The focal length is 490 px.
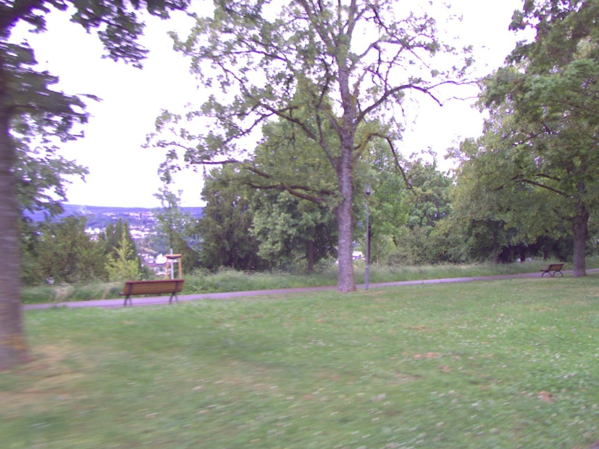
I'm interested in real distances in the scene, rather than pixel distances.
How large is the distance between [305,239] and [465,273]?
10092mm

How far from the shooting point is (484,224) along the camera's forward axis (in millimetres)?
32857

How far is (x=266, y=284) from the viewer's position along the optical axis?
21035 mm

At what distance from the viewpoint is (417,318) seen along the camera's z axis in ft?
28.4

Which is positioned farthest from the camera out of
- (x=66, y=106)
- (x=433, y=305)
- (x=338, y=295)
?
(x=338, y=295)

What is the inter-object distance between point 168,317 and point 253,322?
62.1 inches

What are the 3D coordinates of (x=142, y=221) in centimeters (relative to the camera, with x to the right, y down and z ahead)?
(-1509, -25, 4703)

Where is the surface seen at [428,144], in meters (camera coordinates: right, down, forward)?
(4.78, -2.85, 18.02)

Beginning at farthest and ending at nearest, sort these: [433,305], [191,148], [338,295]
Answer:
[191,148] > [338,295] > [433,305]

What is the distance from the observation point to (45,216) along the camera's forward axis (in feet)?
63.0

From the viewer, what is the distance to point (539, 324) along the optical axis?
26.1 feet

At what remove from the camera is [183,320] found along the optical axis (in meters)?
8.37

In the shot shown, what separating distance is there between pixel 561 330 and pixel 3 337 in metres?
8.01

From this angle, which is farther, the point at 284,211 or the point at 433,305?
the point at 284,211

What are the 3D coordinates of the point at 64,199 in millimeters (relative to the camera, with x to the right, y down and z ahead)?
(-9214, -933, 19362)

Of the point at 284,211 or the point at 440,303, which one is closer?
the point at 440,303

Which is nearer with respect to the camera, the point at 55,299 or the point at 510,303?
the point at 510,303

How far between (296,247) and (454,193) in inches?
400

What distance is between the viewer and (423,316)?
893 centimetres

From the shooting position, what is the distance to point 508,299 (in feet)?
37.1

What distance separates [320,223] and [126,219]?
2315cm

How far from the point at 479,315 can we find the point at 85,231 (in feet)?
119

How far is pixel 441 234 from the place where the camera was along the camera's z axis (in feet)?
183
